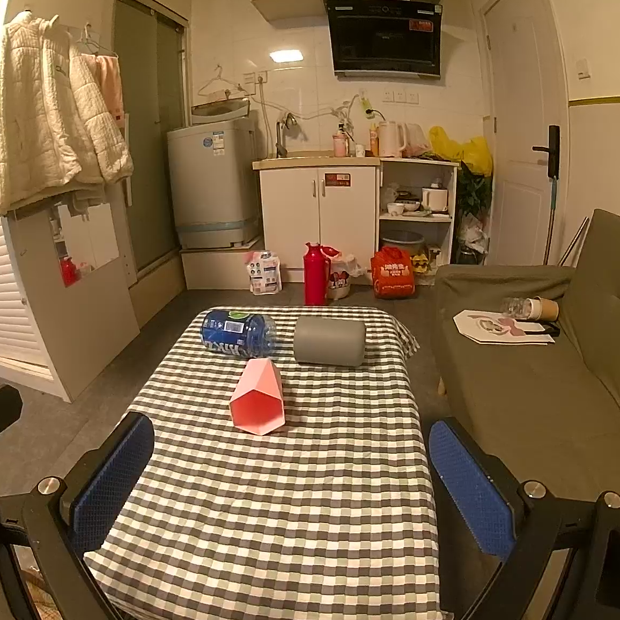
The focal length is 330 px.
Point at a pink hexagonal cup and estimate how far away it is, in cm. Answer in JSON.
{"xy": [256, 406], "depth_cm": 37.2}
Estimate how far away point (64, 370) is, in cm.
113.2
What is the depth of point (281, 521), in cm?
28.1
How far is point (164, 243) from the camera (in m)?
1.969
